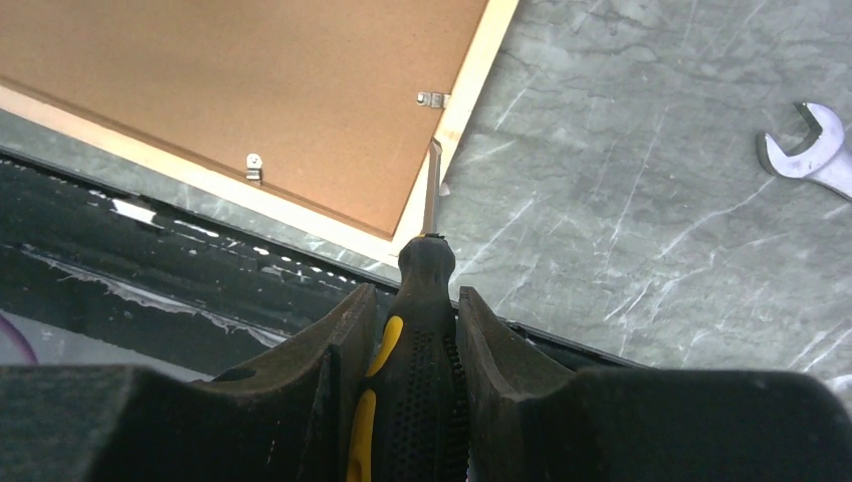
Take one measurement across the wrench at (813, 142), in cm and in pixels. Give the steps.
Physical span ~ 4.1 cm
Endpoints: (801, 177), (826, 106)
Apparent span = sqrt((826 - 801)**2 + (177 - 106)**2) = 75 px
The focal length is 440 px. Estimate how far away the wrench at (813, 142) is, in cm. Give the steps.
Distance = focal length * physical span / apparent span = 440 * 4.1 / 75 = 24.1 cm
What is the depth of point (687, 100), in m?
0.258
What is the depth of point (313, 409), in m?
0.077
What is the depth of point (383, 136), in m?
0.269
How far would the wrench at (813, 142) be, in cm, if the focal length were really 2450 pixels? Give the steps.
Distance = focal length * physical span / apparent span = 2450 * 4.1 / 75 = 133.9 cm
